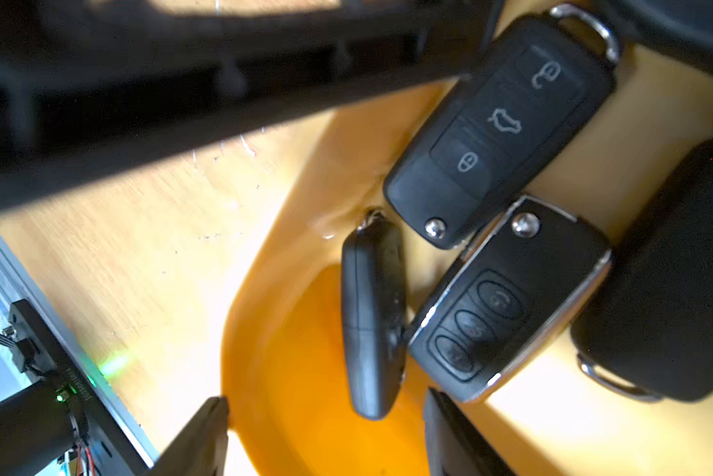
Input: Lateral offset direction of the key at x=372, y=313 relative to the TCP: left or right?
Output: right
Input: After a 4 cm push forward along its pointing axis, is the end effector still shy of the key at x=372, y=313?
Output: No
